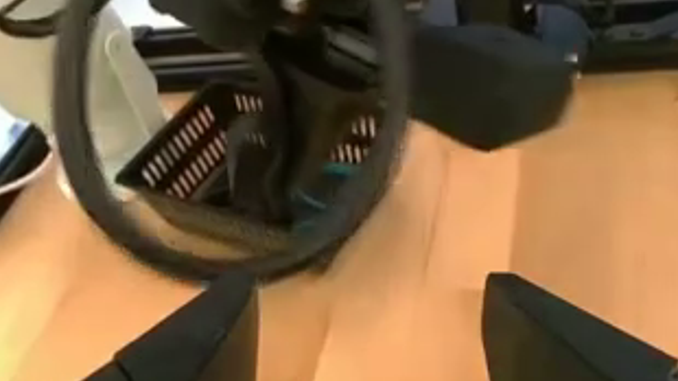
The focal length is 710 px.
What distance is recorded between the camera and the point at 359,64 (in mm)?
262

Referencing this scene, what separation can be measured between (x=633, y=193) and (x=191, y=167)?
11.21 inches

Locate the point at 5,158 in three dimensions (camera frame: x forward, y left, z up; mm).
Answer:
(556, 269, 26)

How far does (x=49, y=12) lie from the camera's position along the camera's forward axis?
40.2cm

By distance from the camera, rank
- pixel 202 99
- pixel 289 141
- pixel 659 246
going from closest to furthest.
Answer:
pixel 289 141
pixel 659 246
pixel 202 99

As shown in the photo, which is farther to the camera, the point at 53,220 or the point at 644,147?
the point at 53,220

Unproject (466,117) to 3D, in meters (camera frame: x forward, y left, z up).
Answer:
(0.228, -0.040, 0.023)

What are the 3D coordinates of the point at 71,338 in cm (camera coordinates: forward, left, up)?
(43.3, 16.7, -9.2)

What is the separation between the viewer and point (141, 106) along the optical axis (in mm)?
483

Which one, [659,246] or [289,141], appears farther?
[659,246]

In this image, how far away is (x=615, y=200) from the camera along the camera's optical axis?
1.364ft

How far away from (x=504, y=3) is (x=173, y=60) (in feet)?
1.001

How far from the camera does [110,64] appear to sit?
455 mm

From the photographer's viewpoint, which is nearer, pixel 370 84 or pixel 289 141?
pixel 370 84

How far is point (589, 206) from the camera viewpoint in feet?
1.370

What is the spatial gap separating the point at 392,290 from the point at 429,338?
0.129 feet

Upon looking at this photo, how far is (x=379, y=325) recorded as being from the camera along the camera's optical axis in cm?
39.0

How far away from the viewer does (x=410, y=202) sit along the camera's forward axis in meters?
0.451

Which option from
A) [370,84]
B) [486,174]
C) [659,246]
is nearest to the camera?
[370,84]

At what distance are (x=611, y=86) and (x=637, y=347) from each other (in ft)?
1.448

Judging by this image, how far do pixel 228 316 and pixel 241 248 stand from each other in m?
0.362

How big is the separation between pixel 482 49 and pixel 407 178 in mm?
240

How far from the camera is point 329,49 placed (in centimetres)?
26.2
